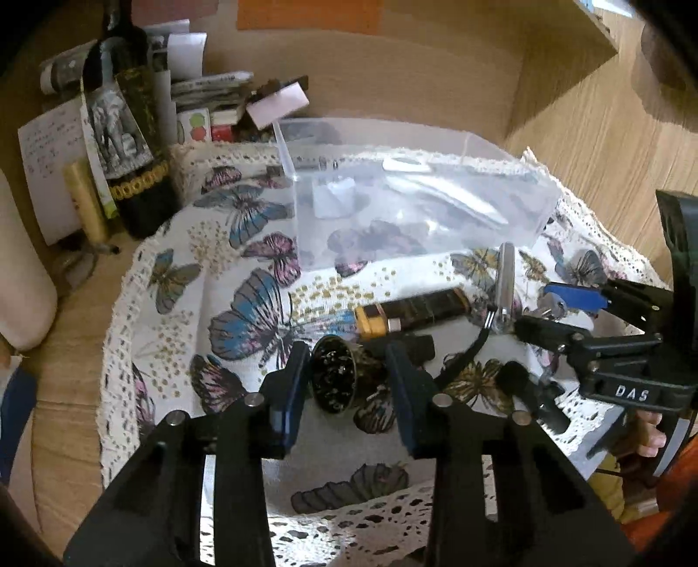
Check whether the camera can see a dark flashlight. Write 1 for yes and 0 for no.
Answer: 1
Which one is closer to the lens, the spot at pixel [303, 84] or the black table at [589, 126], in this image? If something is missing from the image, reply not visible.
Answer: not visible
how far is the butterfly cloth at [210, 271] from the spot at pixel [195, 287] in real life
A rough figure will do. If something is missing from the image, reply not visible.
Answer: 2 cm
